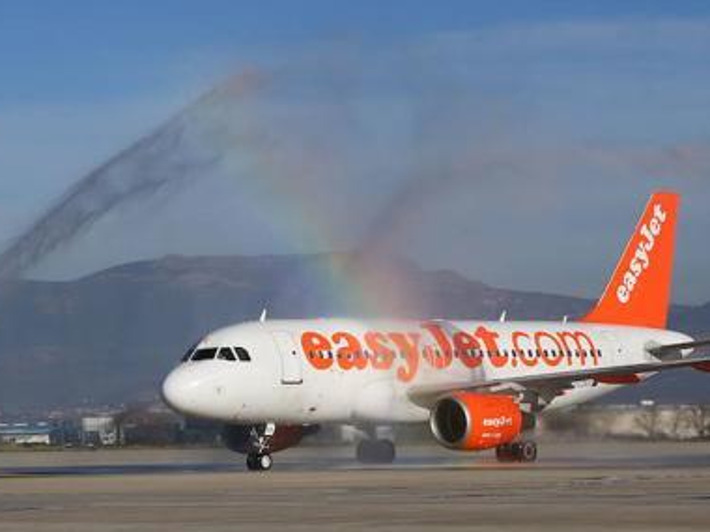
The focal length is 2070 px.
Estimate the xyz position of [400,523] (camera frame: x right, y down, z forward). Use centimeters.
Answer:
(68, 382, 3060)

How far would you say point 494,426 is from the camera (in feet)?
196

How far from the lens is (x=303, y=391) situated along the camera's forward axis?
5970 centimetres

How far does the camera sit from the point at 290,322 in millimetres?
61441

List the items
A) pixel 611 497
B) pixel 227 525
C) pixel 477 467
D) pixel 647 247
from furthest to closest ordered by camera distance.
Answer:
pixel 647 247 > pixel 477 467 > pixel 611 497 > pixel 227 525

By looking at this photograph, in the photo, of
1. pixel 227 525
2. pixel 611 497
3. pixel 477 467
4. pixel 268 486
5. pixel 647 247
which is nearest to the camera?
pixel 227 525

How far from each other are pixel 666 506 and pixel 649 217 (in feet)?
149

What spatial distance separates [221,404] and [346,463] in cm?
864

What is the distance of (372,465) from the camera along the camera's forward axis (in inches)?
2478

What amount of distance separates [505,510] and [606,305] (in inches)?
1730

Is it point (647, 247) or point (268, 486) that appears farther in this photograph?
point (647, 247)

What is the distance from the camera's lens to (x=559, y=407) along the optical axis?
237 feet

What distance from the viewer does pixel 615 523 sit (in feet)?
97.0

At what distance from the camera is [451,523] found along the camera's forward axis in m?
30.4

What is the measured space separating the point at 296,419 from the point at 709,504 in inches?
1094

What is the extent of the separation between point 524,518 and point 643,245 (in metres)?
47.2

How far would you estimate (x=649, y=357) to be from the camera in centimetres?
7425

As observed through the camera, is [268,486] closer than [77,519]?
No

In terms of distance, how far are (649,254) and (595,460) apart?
16671 mm

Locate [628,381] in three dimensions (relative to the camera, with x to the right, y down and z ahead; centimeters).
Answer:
(886, 375, 6693)

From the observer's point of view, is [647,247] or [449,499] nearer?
[449,499]

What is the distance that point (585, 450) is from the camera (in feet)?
245

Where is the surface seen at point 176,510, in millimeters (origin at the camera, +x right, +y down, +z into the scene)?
(-3084, 4231, 35731)
